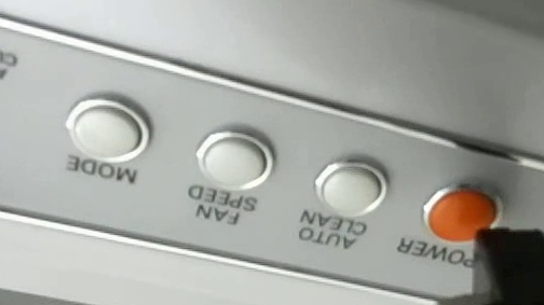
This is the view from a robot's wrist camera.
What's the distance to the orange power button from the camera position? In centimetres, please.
17.6 centimetres
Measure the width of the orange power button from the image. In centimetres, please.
1.7 centimetres
